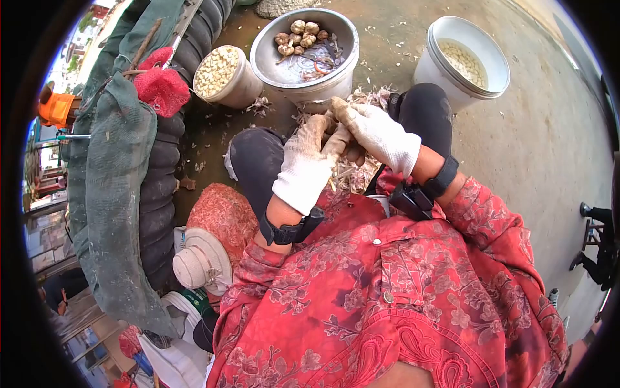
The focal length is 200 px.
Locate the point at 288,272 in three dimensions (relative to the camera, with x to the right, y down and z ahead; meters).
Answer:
(-0.050, 0.100, 0.249)

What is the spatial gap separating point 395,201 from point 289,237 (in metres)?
0.159

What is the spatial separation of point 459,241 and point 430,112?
248 millimetres

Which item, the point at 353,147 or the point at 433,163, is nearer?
the point at 433,163

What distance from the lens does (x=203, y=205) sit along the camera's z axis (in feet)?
2.397

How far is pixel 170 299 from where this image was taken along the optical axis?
65.2 centimetres

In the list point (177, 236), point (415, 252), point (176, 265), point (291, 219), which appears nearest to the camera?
point (415, 252)

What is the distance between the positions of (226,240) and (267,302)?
0.586 meters

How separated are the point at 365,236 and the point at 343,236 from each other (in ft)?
0.096

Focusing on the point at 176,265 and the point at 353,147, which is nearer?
the point at 353,147

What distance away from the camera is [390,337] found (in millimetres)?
122

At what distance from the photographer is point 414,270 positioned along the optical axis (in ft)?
0.594

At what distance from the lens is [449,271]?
0.172m

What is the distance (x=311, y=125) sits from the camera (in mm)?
245

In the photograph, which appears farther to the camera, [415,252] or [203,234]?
[203,234]

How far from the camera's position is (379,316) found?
14.0 cm

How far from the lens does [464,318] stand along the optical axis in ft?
0.403

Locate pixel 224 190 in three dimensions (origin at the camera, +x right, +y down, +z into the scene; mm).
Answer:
(-440, -29, 791)

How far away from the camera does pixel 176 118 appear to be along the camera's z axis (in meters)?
0.604

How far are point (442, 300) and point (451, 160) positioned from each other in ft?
0.556

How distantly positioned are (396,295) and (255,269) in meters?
0.208

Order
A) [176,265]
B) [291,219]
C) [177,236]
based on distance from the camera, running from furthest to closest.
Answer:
[177,236], [176,265], [291,219]

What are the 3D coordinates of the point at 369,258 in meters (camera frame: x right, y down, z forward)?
(0.052, 0.072, 0.223)
